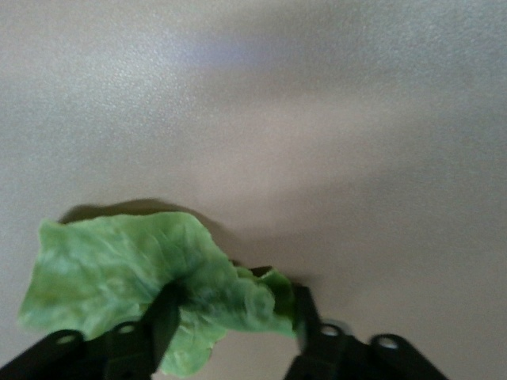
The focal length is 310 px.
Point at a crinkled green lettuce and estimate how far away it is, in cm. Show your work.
Position in the image: (101, 269)
Edges: (40, 248), (292, 330)
Apparent size = √((292 − 40)² + (330 − 248)²) = 265 px
Actual size ≈ 12.1 cm
Distance = focal length × actual size / apparent size = 310 × 12.1 / 265 = 14.2 cm
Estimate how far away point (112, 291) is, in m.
0.140
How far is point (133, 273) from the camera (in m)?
0.139
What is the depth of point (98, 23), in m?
0.112
